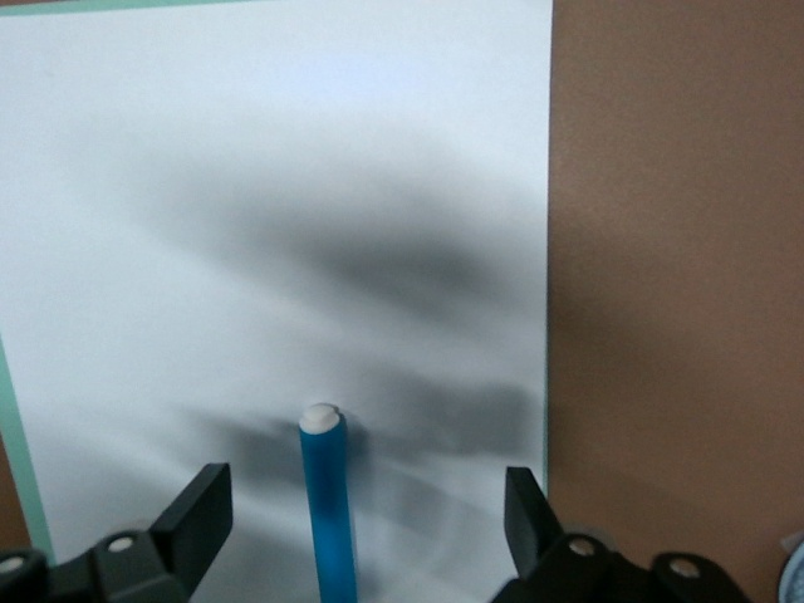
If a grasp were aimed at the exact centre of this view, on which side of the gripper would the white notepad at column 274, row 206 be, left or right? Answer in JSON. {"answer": "left"}
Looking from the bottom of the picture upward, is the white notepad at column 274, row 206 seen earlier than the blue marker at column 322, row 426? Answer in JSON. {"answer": "no"}
